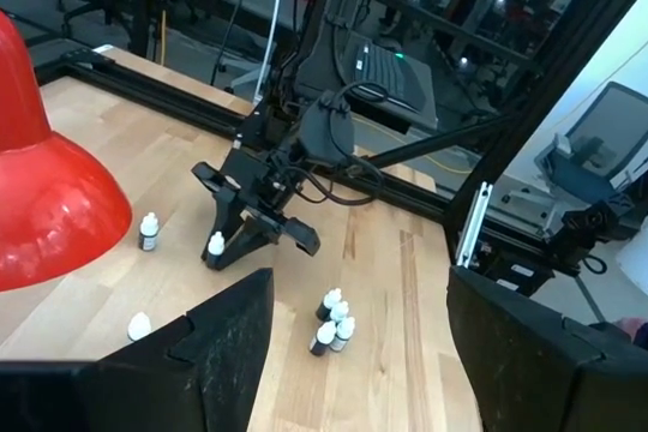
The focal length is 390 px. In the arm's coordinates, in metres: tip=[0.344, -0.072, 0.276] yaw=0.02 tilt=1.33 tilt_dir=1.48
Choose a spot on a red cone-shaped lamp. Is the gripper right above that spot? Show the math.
Red cone-shaped lamp: pixel (35, 214)
Going straight down, the gripper lands: below the picture
Error right in the picture: about -0.138 m
Error up in the picture: about 0.090 m
Picture right, in the arm's axes = (cos(yaw), sin(yaw)) = (cos(0.02), sin(0.02)) = (1.000, 0.020)
Picture up, in the arm's axes = (-sin(yaw), cos(yaw)) = (-0.020, 1.000)
Move = error right * picture right + error up * picture up = -0.138 * (1.000, 0.020) + 0.090 * (-0.020, 1.000) = (-0.140, 0.087) m
New position = tip + move = (0.344, -0.072) + (-0.140, 0.087) = (0.204, 0.015) m
Length of the move = sqrt((-0.140)^2 + 0.087^2) = 0.165 m
Lined up (within 0.02 m)? 0.165 >= 0.02, so no
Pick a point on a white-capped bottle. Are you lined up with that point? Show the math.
White-capped bottle: pixel (149, 226)
Going straight down, the gripper lands: below the picture
Error right in the picture: about -0.123 m
Error up in the picture: about 0.266 m
Picture right, in the arm's axes = (cos(yaw), sin(yaw)) = (cos(0.02), sin(0.02)) = (1.000, 0.020)
Picture up, in the arm's axes = (-sin(yaw), cos(yaw)) = (-0.020, 1.000)
Move = error right * picture right + error up * picture up = -0.123 * (1.000, 0.020) + 0.266 * (-0.020, 1.000) = (-0.128, 0.264) m
New position = tip + move = (0.344, -0.072) + (-0.128, 0.264) = (0.216, 0.192) m
Length of the move = sqrt((-0.128)^2 + 0.264^2) = 0.293 m
Lined up (within 0.02 m)? 0.293 >= 0.02, so no
